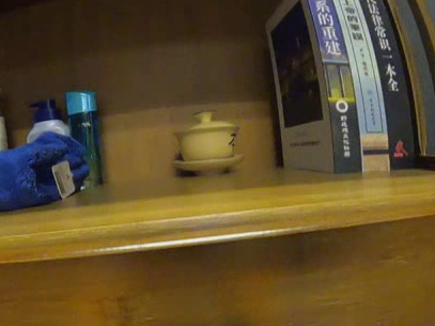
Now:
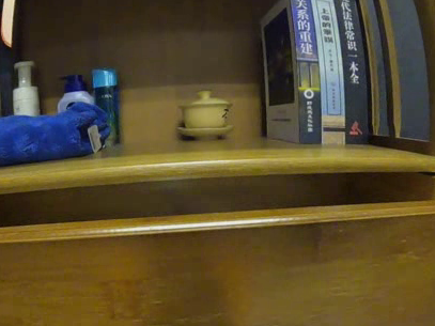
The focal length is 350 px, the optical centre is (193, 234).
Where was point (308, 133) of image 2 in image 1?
[344, 158]
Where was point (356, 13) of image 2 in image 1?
[383, 6]
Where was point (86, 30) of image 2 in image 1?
[60, 48]
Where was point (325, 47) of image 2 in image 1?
[355, 46]
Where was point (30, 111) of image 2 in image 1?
out of view
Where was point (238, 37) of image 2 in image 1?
[240, 48]
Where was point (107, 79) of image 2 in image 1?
[84, 104]
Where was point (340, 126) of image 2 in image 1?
[383, 147]
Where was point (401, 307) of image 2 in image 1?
moved
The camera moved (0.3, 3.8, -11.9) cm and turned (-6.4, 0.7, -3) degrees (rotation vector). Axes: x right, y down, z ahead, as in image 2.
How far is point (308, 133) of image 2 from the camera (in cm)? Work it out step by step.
Same point in image 1: (344, 158)
Lens distortion: too large to triangulate
Depth by eye ≈ 43.6 cm
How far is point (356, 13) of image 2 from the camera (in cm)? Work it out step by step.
Same point in image 1: (383, 6)
Lens distortion: too large to triangulate
Depth by eye ≈ 36.9 cm
